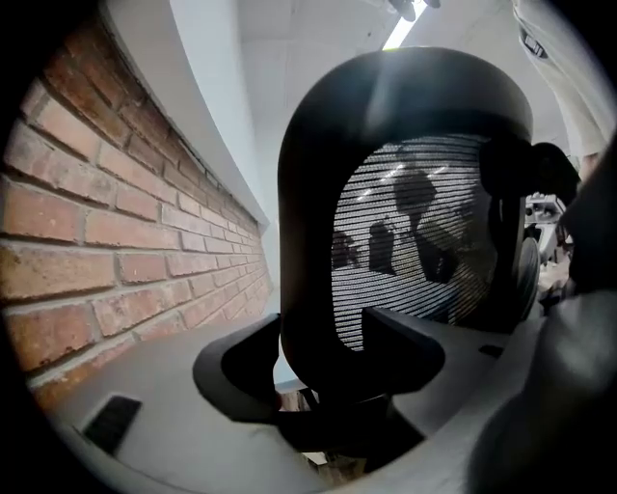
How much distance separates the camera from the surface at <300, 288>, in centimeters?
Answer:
9.4 cm
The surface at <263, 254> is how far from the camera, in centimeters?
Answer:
133.1 cm
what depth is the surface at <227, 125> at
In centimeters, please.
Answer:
36.7 cm
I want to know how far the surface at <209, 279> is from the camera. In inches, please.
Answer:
14.4 in
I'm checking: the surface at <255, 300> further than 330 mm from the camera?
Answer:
yes
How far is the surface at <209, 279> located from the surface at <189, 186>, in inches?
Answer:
11.2 in
